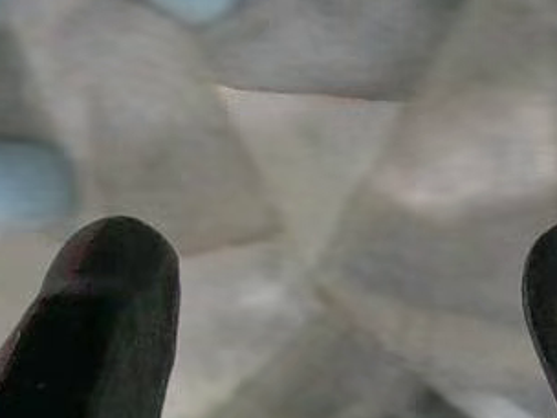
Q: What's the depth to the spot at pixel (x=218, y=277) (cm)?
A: 70.8
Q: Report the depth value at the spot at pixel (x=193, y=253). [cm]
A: 71.4
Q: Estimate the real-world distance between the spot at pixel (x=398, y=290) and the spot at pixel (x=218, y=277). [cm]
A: 17.0
